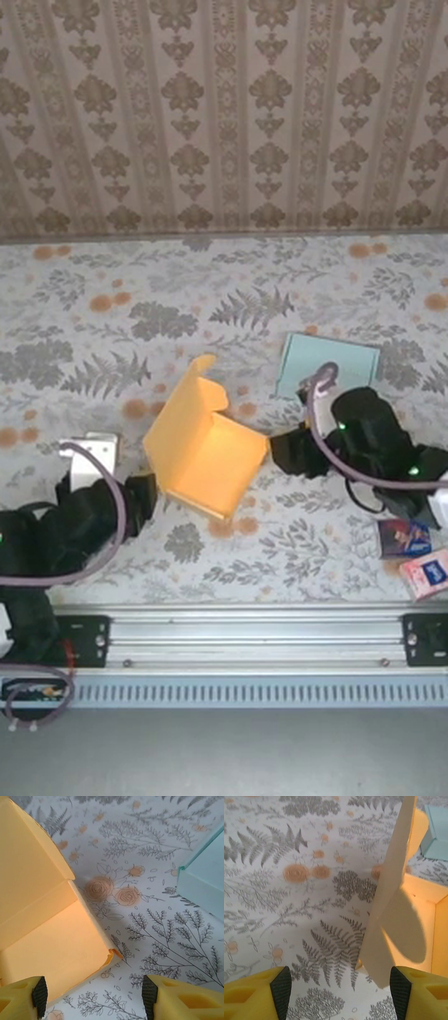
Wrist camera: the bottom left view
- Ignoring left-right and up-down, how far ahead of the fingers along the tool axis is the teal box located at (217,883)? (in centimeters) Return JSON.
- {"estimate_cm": 9.2}
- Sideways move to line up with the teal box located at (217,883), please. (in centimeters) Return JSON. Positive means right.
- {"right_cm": 11.1}
